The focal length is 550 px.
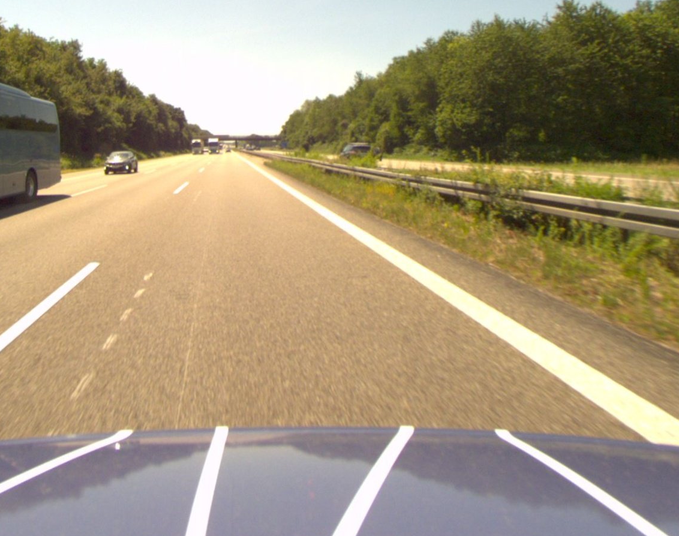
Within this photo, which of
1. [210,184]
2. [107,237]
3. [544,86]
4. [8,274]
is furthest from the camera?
[544,86]

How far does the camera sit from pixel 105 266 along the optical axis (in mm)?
7533

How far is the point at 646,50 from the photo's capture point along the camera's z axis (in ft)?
200

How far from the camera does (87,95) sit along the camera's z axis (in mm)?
60359

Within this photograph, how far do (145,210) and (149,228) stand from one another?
10.5ft

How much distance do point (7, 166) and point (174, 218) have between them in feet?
18.1

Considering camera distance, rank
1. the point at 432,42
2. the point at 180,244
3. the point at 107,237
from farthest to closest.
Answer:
the point at 432,42 → the point at 107,237 → the point at 180,244

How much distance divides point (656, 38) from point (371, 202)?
203 ft

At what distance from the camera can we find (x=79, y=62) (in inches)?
2659

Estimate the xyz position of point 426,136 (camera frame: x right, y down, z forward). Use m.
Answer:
(11.02, -17.86, 76.35)

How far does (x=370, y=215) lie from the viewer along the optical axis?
42.7ft

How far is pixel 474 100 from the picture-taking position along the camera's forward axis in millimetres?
65400

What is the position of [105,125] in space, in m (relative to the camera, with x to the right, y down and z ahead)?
(-31.71, -18.69, 67.09)

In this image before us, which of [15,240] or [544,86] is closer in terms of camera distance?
[15,240]

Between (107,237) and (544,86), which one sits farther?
(544,86)

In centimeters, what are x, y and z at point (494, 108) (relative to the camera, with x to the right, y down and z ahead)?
(1641, -1783, 6300)

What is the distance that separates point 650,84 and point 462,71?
60.9 feet

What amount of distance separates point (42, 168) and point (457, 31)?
228 feet

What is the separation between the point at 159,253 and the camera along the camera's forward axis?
8.39 m

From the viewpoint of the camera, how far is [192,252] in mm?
8553

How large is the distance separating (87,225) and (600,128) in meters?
63.8

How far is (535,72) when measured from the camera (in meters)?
65.5
